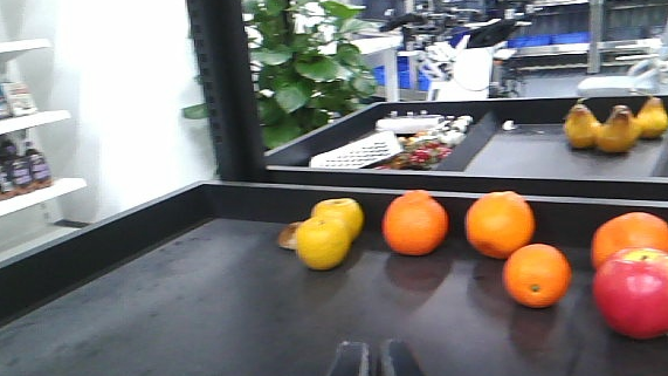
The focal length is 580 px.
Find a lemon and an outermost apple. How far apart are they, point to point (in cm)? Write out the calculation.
Lemon: pixel (323, 240), depth ≈ 83.6 cm
Outermost apple: pixel (644, 287), depth ≈ 58.3 cm
Difference across the image ≈ 34.4 cm
Depth difference = 83.6 - 58.3 = 25.3 cm
Total distance = √(difference across the image² + depth difference²) = √(34.4² + 25.3²) = 42.7 cm
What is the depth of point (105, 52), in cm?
249.2
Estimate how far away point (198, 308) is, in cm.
78.5
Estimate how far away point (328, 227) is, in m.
0.849
